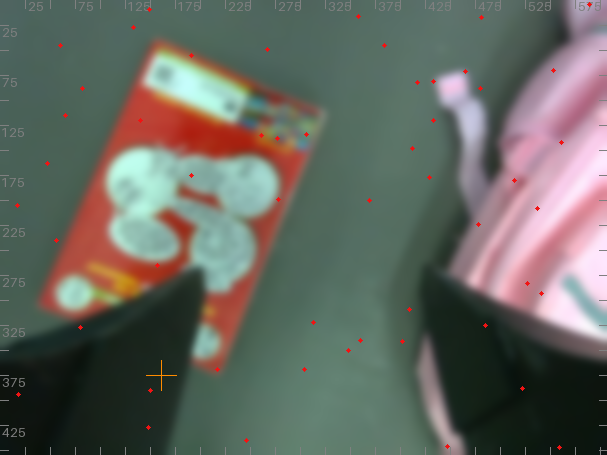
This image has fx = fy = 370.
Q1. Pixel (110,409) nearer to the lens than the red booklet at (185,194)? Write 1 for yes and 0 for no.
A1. 1

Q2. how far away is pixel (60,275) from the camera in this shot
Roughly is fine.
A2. 24 cm

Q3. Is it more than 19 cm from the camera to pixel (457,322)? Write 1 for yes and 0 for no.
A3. 0

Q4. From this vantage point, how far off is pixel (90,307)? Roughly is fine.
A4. 24 cm

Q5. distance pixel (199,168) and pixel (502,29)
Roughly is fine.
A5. 27 cm

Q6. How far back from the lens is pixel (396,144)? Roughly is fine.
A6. 29 cm

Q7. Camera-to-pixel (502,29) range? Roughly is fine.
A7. 31 cm

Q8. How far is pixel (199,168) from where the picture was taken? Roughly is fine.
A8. 25 cm

